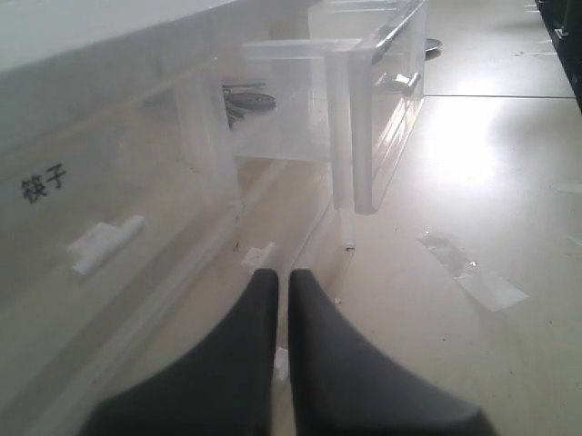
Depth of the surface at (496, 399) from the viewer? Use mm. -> Roughly 253 mm from the viewpoint.
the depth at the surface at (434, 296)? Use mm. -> Around 328 mm.
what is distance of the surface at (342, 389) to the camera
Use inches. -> Roughly 2.4 in from the viewpoint.
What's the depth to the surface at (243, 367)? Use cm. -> 6.9 cm from the camera.
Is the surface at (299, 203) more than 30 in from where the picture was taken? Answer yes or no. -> No
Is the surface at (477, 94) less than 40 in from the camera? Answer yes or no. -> Yes
